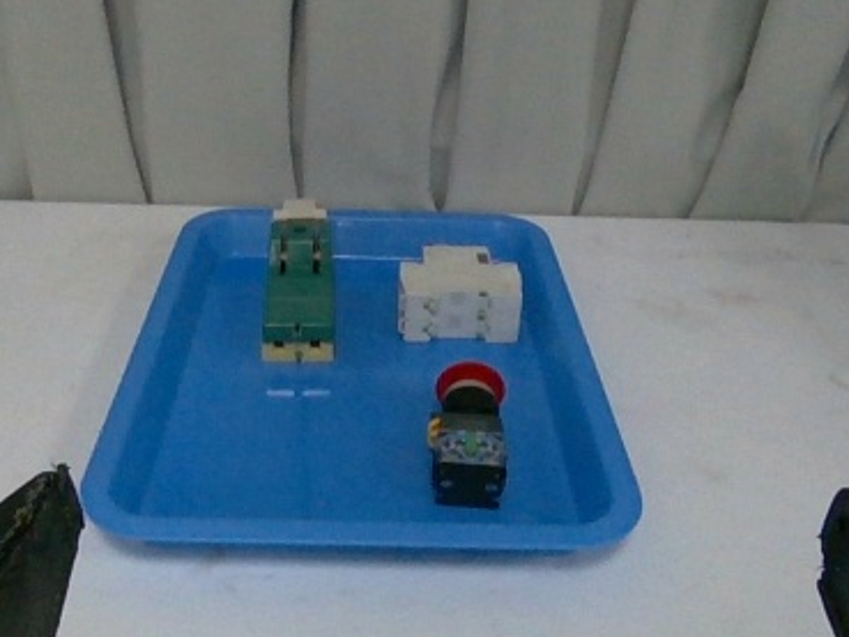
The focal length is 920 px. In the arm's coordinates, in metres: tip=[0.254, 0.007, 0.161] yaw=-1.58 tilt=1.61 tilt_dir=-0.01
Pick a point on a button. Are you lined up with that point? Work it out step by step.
Button: at (470, 440)
Spot straight below the gripper: below the image
Offset right in the image ≈ 0.054 m
Offset up in the image ≈ 0.294 m
Image right, in the arm's axes = (cos(yaw), sin(yaw)) = (cos(-1.58), sin(-1.58)) = (-0.009, -1.000)
Image up, in the arm's axes = (-sin(yaw), cos(yaw)) = (1.000, -0.009)
Move = offset right × image right + offset up × image up = 0.054 × (-0.009, -1.000) + 0.294 × (1.000, -0.009) = (0.294, -0.057) m
Target = tip + move = (0.254, 0.007) + (0.294, -0.057) = (0.548, -0.050) m
Length of the move = √(0.294² + (-0.057)²) = 0.299 m
Lined up (within 0.02 m)? 0.299 ≥ 0.02, so no
